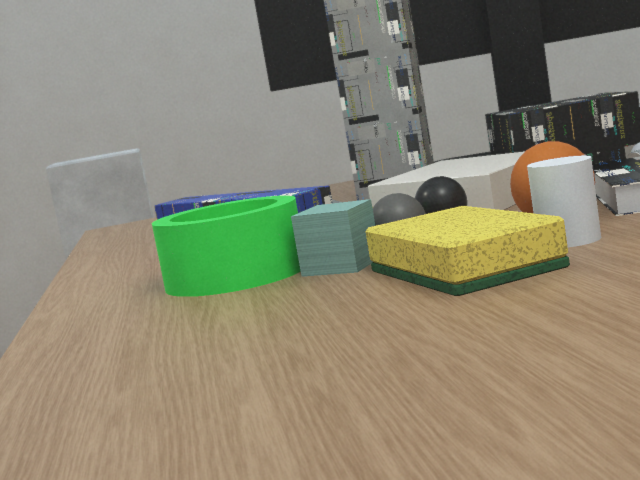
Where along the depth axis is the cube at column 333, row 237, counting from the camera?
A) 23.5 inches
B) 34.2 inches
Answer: A
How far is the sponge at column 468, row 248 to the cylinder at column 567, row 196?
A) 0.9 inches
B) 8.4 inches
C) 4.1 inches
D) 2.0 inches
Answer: C
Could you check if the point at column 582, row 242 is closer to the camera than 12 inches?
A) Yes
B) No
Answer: B
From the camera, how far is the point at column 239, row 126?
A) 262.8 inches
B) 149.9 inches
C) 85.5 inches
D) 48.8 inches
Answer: B
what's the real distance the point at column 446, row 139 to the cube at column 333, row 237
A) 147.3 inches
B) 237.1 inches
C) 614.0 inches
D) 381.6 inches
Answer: A
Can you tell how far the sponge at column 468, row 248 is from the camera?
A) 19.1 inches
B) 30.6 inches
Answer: A
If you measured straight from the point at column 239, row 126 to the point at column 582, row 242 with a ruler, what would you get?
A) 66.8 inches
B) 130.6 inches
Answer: B
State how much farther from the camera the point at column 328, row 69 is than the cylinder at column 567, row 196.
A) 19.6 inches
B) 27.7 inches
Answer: A
